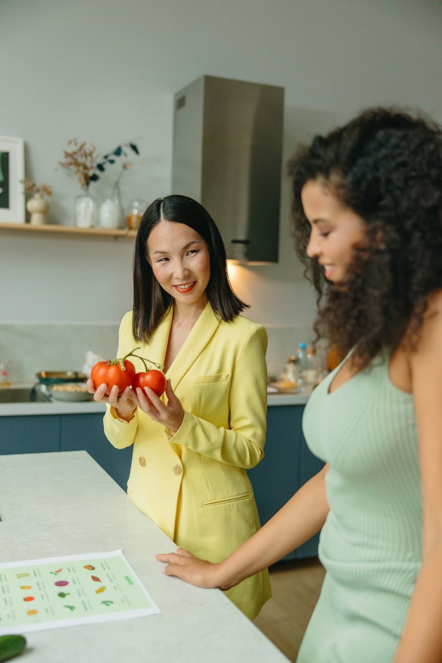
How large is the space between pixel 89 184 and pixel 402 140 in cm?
279

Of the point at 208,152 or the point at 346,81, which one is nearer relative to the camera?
the point at 208,152

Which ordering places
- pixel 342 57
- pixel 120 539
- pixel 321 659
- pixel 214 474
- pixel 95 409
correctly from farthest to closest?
pixel 342 57
pixel 95 409
pixel 214 474
pixel 120 539
pixel 321 659

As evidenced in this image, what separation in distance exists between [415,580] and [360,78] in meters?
3.73

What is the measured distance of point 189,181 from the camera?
3.45 m

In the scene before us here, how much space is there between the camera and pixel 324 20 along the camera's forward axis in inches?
155

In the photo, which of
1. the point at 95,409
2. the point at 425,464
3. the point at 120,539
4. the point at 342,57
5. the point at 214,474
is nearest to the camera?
the point at 425,464

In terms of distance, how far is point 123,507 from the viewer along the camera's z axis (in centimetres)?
154

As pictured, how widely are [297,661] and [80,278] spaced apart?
266 centimetres

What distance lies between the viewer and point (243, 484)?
65.4 inches

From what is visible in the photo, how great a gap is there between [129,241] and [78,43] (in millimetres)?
1023

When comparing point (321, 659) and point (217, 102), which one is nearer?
point (321, 659)

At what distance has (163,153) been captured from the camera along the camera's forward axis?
363cm

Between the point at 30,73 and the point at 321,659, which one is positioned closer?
the point at 321,659

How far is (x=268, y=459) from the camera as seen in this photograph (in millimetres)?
3264

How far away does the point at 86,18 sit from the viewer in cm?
340

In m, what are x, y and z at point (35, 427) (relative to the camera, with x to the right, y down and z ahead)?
(-0.79, 0.40, 2.85)

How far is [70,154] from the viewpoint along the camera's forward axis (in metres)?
3.34

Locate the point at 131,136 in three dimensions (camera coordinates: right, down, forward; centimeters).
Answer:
(-47, -102, 355)

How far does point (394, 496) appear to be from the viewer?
899 millimetres

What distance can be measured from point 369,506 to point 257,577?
746mm

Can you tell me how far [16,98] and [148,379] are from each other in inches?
90.6

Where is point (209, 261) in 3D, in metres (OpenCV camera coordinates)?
(-0.03, -0.18, 1.71)
